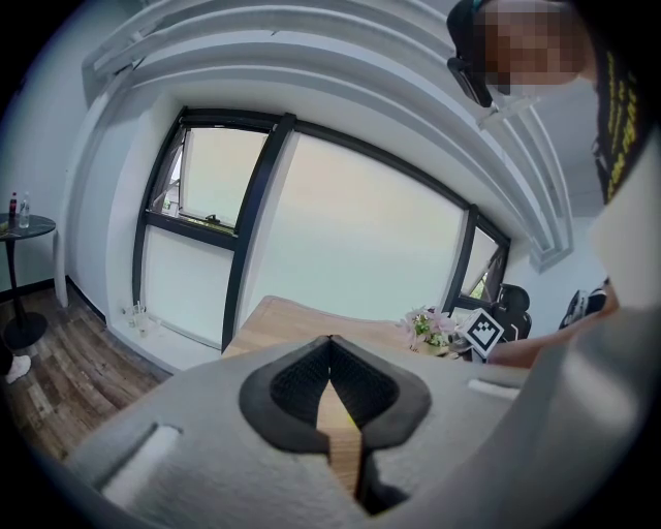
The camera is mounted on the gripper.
Q: Tell me how far into the scene the spot at (439, 187) sits, measured from the camera. In millimetres, please.
A: Approximately 1019 millimetres.
Q: Does the spot at (261, 135) appear closer to the camera than the spot at (458, 258) in this picture?
A: Yes.
Q: how far away is the spot at (372, 310) from the camera in this shot
In millimetres, please.
A: Approximately 1114 millimetres.
Q: What's the distance to the spot at (208, 339) from the camera position? In millimetres, please.
A: Approximately 936 millimetres.
Q: Estimate depth: the spot at (211, 136). In millimetres, please.
A: Approximately 811 millimetres.
Q: Tell me the distance between the camera and the spot at (387, 207). In millimetres, please.
A: Approximately 1033 millimetres.
Q: How long would a straight line from the spot at (208, 339) to the spot at (211, 136) be? In millimetres, please.
A: Approximately 1545 millimetres.
